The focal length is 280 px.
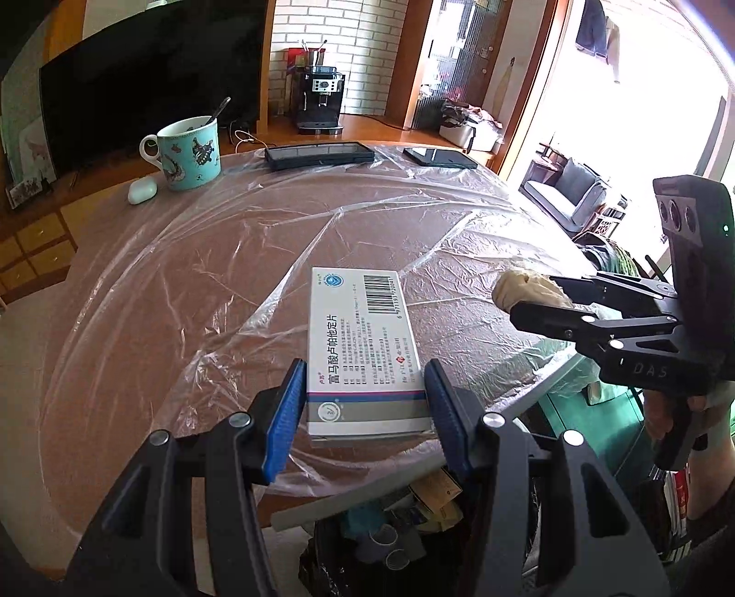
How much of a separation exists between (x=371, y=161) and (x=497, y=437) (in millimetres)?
411

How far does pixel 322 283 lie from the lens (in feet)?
0.468

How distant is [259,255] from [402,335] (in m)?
0.163

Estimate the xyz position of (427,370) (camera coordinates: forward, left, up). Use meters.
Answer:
(0.110, -0.025, -0.029)

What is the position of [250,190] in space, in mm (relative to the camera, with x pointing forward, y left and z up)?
(298, 136, 129)

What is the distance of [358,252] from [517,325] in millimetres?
155

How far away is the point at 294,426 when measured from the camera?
9.1cm

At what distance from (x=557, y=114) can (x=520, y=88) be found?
1.535 meters

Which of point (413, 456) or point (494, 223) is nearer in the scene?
point (413, 456)

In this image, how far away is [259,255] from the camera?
0.234 meters

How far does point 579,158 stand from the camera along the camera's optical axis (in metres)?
2.023

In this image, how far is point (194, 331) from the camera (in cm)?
17.6

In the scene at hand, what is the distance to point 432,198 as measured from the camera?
351mm

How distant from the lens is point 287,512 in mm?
104

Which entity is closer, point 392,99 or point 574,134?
point 392,99

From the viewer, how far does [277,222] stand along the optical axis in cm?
26.7
